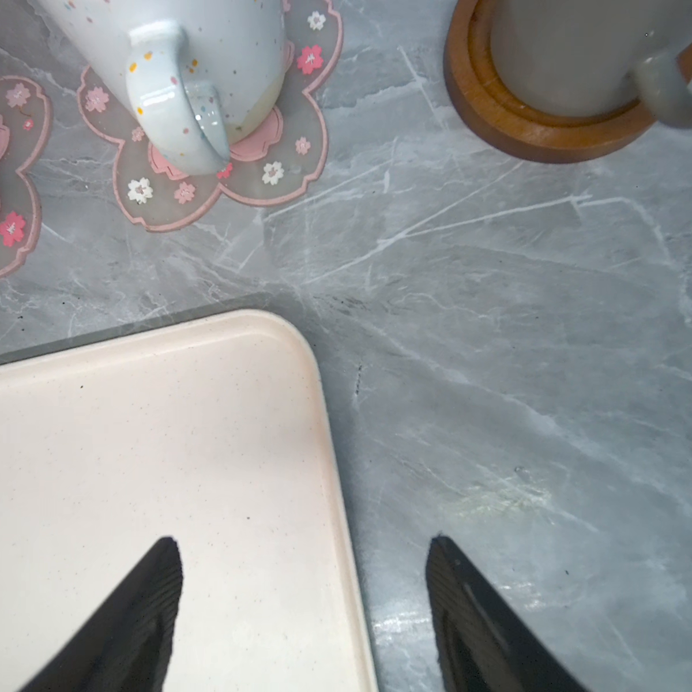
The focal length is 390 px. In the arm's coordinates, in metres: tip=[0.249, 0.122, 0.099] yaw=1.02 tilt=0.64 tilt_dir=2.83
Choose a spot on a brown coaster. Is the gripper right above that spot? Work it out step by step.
Brown coaster: at (544, 138)
Where the gripper would land: (330, 486)
Offset right in the picture ≈ 0.101 m
Offset up in the picture ≈ 0.144 m
Picture right, in the arm's axes = (cos(yaw), sin(yaw)) = (cos(1.02), sin(1.02)) = (0.523, 0.852)
Picture up, in the arm's axes = (-sin(yaw), cos(yaw)) = (-0.852, 0.523)
Move = offset right × picture right + offset up × picture up = 0.101 × (0.523, 0.852) + 0.144 × (-0.852, 0.523) = (-0.070, 0.161) m
New position = tip + move = (0.249, 0.122) + (-0.070, 0.161) = (0.179, 0.283) m
Distance to move = √((-0.070)² + 0.161²) = 0.176 m
Lined up (within 0.02 m)? 0.176 ≥ 0.02, so no
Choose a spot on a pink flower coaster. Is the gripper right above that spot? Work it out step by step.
Pink flower coaster: at (164, 198)
Where the gripper would land: (330, 486)
Offset right in the picture ≈ -0.089 m
Offset up in the picture ≈ 0.138 m
Picture right, in the arm's axes = (cos(yaw), sin(yaw)) = (cos(1.02), sin(1.02)) = (0.523, 0.852)
Picture up, in the arm's axes = (-sin(yaw), cos(yaw)) = (-0.852, 0.523)
Move = offset right × picture right + offset up × picture up = -0.089 × (0.523, 0.852) + 0.138 × (-0.852, 0.523) = (-0.164, -0.004) m
New position = tip + move = (0.249, 0.122) + (-0.164, -0.004) = (0.085, 0.118) m
Distance to move = √((-0.164)² + (-0.004)²) = 0.164 m
Lined up (within 0.02 m)? 0.164 ≥ 0.02, so no
